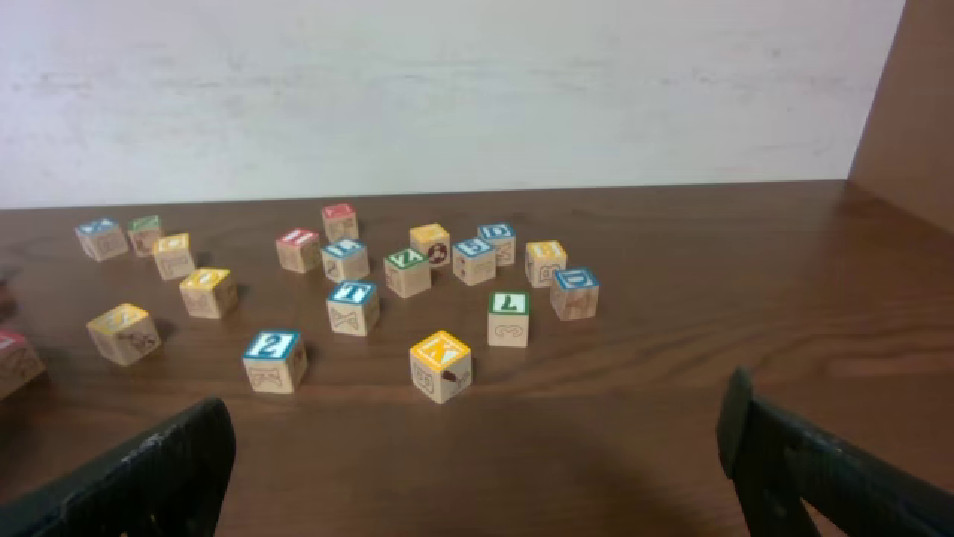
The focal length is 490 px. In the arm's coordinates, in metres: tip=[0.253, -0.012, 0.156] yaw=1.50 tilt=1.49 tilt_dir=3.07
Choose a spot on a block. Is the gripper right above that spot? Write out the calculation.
Block: pixel (441, 373)
Where the gripper would land: below the picture
Gap right in the picture: about -0.024 m
Gap up in the picture: about 0.165 m
Picture right, in the arm's axes = (cos(yaw), sin(yaw)) = (cos(1.50), sin(1.50)) = (0.071, 0.997)
Picture up, in the arm's axes = (-sin(yaw), cos(yaw)) = (-0.997, 0.071)
Move = gap right * picture right + gap up * picture up = -0.024 * (0.071, 0.997) + 0.165 * (-0.997, 0.071) = (-0.166, -0.012) m
Goal = tip + move = (0.253, -0.012) + (-0.166, -0.012) = (0.087, -0.024) m
Distance to move = sqrt((-0.166)^2 + (-0.012)^2) = 0.166 m
Lined up (within 0.02 m)? 0.166 >= 0.02, so no
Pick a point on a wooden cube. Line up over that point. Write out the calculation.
Wooden cube: pixel (124, 333)
Where the gripper would land: below the picture
Gap right in the picture: about -0.252 m
Gap up in the picture: about 0.208 m
Picture right, in the arm's axes = (cos(yaw), sin(yaw)) = (cos(1.50), sin(1.50)) = (0.071, 0.997)
Picture up, in the arm's axes = (-sin(yaw), cos(yaw)) = (-0.997, 0.071)
Move = gap right * picture right + gap up * picture up = -0.252 * (0.071, 0.997) + 0.208 * (-0.997, 0.071) = (-0.225, -0.236) m
Goal = tip + move = (0.253, -0.012) + (-0.225, -0.236) = (0.028, -0.248) m
Distance to move = sqrt((-0.225)^2 + (-0.236)^2) = 0.326 m
Lined up before the move (within 0.02 m)? 0.326 >= 0.02, so no
